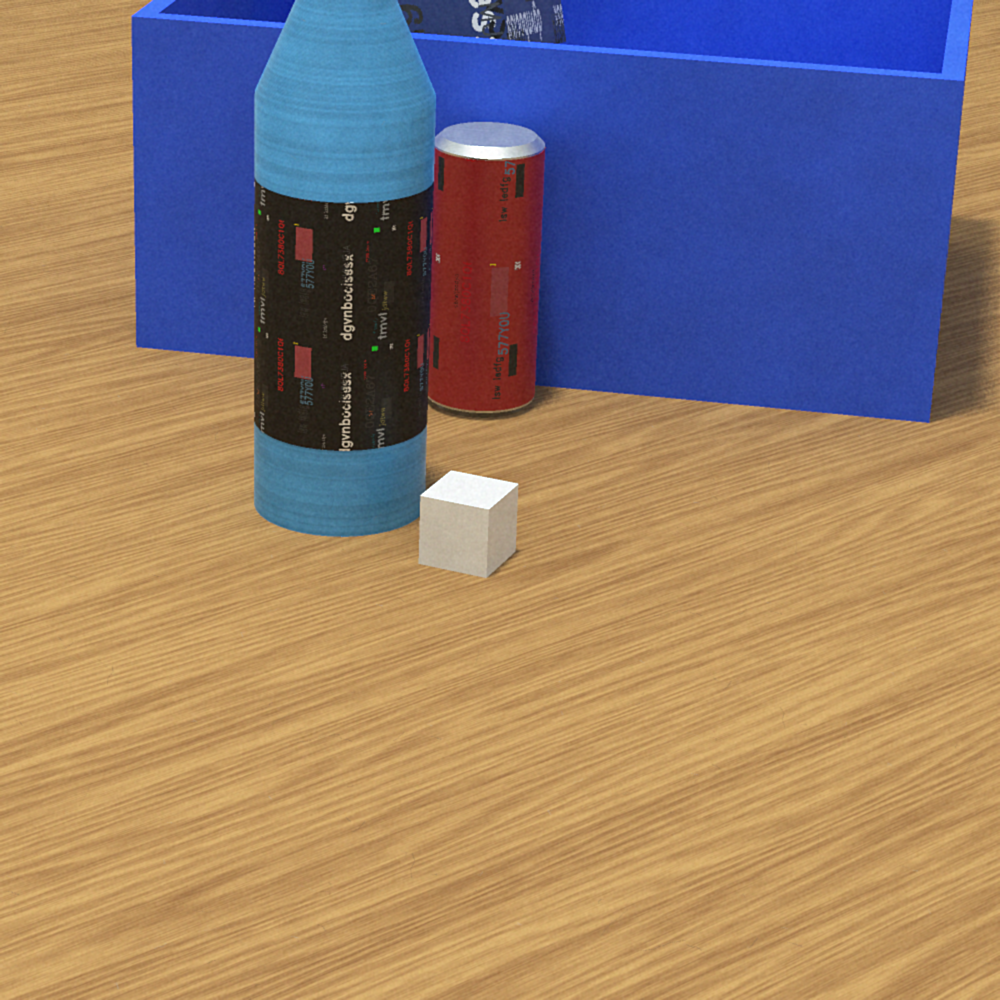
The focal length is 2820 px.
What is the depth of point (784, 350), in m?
1.373
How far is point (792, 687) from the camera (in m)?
1.100
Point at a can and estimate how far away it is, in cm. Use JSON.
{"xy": [485, 268], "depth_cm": 132.5}
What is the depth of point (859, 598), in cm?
118.0
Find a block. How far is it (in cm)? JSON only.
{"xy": [468, 523], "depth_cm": 118.0}
